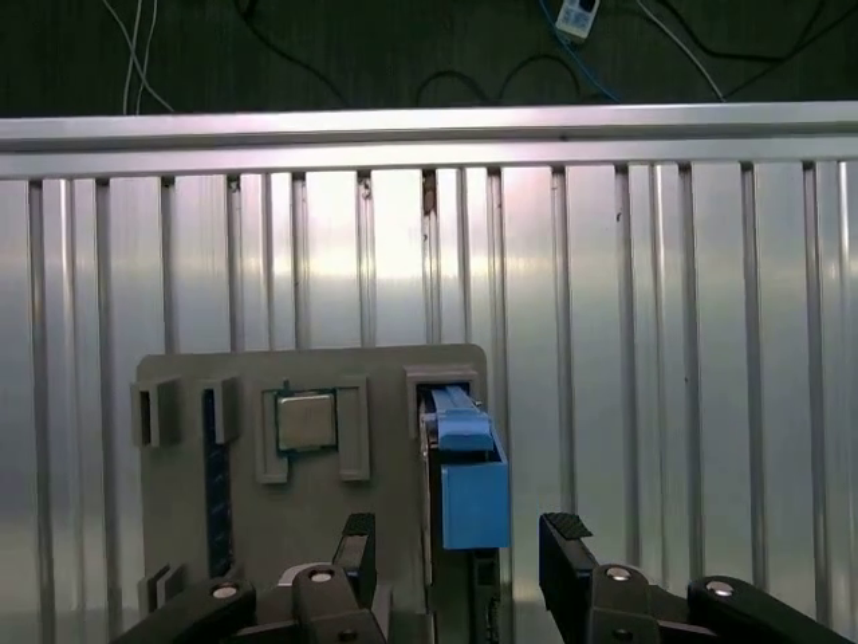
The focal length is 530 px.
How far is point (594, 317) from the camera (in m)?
0.330
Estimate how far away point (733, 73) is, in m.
1.196
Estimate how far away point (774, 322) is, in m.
0.332
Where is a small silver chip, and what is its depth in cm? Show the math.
Position in the image: (304, 416)
Edge pixels: (276, 423), (334, 420)
Size in pixels = sqrt((334 - 276)**2 + (423 - 420)**2) = 58 px
Actual size ~ 3.3 cm
Depth = focal length * actual size / size in pixels = 530 * 3.3 / 58 = 30.2 cm
